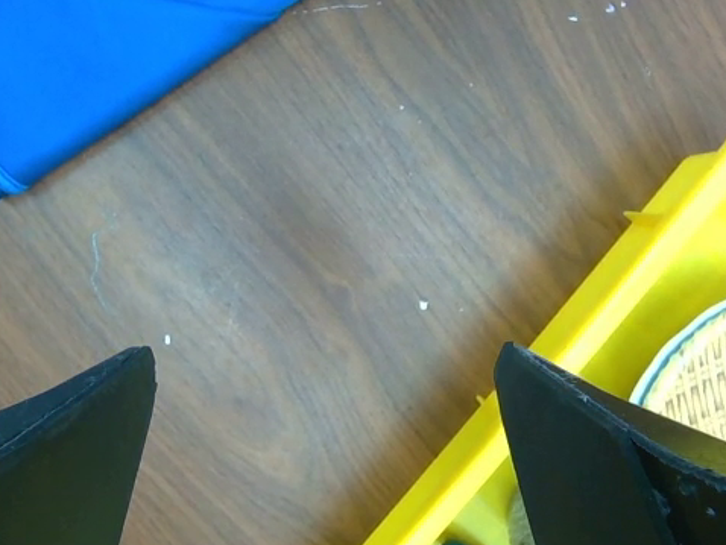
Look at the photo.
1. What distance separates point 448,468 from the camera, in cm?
~30.1 cm.
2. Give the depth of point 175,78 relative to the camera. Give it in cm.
~28.7 cm.
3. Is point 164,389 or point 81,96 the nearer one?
Point 81,96.
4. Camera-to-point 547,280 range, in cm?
~33.3 cm.
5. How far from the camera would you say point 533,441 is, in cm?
~12.5 cm.
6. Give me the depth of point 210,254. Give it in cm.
~31.5 cm.
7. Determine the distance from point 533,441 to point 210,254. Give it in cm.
~22.8 cm.
